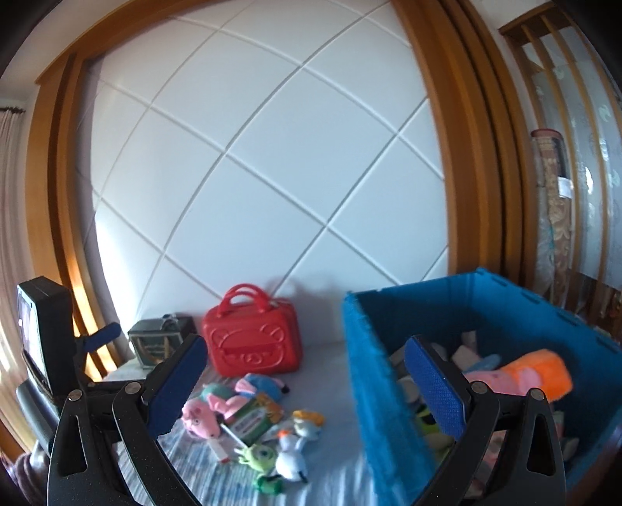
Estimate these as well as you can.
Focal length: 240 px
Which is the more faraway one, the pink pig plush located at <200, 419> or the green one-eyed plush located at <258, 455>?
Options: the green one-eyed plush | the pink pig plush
the pink pig plush
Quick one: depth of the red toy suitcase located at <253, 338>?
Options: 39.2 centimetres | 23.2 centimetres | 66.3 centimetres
66.3 centimetres
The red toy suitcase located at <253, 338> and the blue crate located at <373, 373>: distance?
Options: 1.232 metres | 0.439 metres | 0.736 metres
0.439 metres
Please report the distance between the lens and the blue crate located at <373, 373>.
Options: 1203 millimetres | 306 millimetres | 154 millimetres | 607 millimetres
306 millimetres
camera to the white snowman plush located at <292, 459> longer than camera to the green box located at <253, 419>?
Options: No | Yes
No
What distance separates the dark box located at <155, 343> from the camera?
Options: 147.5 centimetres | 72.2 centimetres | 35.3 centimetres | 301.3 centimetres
72.2 centimetres
